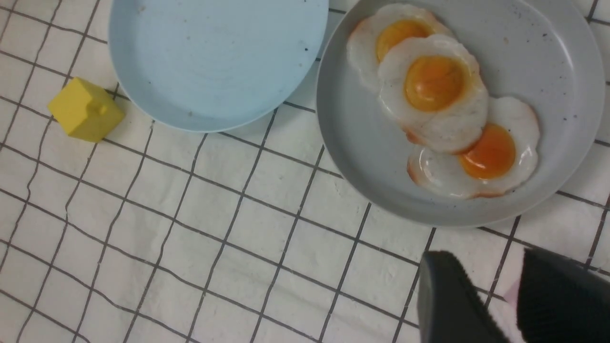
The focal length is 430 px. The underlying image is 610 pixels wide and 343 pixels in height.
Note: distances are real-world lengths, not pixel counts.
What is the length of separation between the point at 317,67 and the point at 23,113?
0.28 m

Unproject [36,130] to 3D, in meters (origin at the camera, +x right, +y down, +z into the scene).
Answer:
(-0.249, -0.044, 0.390)

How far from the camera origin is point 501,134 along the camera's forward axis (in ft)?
0.96

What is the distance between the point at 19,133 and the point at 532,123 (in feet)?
1.40

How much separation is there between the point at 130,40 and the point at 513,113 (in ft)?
1.02

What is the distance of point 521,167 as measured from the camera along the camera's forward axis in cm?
29.1

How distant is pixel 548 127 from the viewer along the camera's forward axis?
0.961ft

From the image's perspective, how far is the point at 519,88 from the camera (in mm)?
300

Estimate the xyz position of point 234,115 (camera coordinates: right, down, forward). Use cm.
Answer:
(-6.4, -5.1, 34.6)

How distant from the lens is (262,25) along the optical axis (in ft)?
1.15

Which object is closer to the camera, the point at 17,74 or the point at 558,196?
the point at 558,196

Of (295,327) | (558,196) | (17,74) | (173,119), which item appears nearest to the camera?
(558,196)

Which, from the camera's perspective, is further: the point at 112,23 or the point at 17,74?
the point at 17,74

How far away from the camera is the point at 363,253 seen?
0.31 meters

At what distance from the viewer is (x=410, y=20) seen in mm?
316

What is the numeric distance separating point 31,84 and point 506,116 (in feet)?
1.33

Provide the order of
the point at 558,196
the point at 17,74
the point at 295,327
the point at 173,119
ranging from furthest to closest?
the point at 17,74
the point at 173,119
the point at 295,327
the point at 558,196

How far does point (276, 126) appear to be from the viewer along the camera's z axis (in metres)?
0.34

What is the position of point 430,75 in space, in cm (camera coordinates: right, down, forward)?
(7.9, -7.1, 29.4)

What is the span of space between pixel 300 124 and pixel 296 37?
7.0cm

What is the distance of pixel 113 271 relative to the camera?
0.36 m

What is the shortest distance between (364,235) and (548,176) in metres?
0.13

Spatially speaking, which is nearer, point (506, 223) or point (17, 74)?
point (506, 223)
